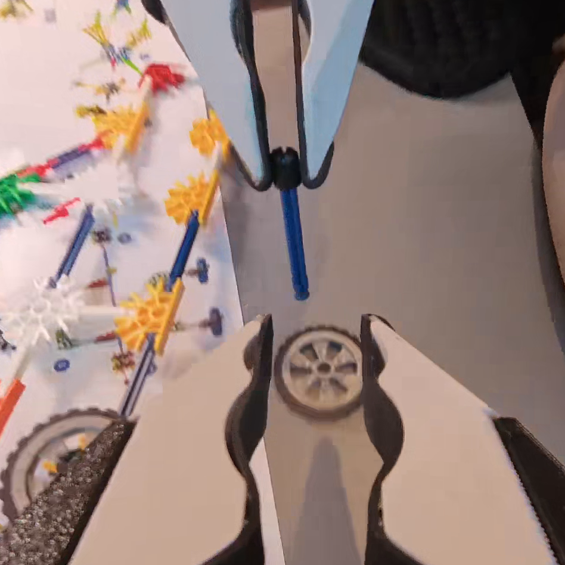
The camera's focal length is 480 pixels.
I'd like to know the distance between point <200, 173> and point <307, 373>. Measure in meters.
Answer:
0.124m
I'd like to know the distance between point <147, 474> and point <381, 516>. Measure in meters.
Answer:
0.041m
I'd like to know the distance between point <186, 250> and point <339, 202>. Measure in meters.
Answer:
0.093m
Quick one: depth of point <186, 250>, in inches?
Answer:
9.2in from the camera.
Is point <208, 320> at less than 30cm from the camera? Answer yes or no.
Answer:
Yes
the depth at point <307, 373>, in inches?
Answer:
Roughly 8.6in.
